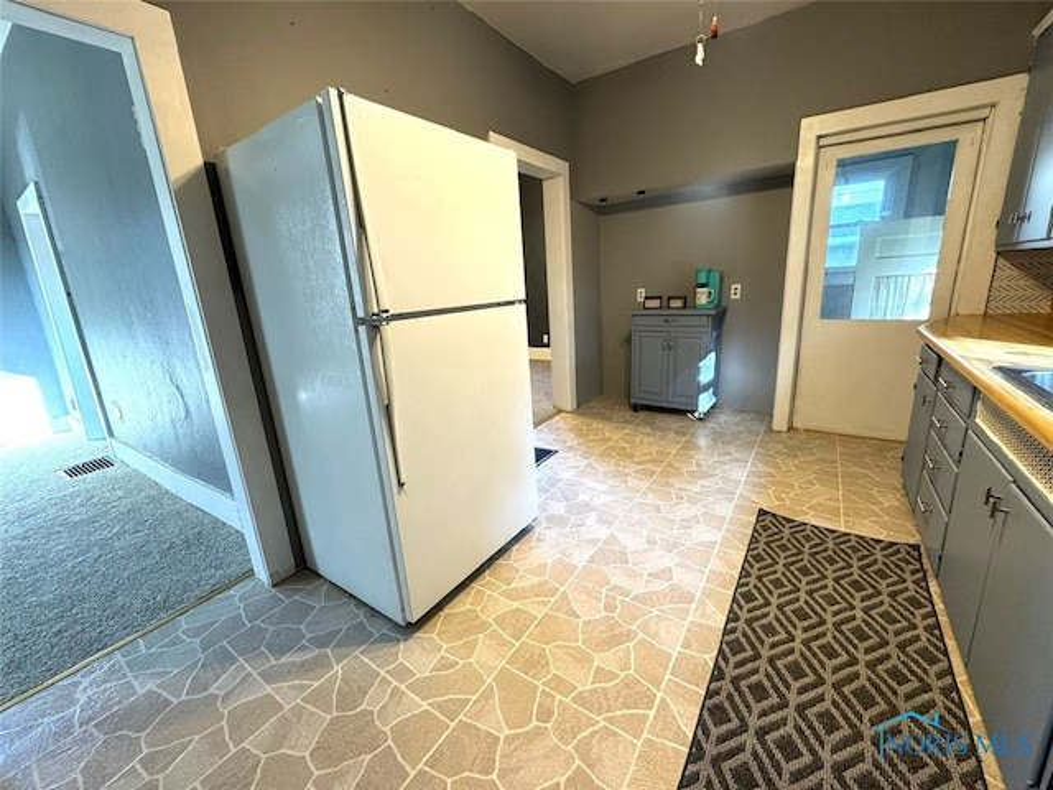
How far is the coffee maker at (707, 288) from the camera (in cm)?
354.1
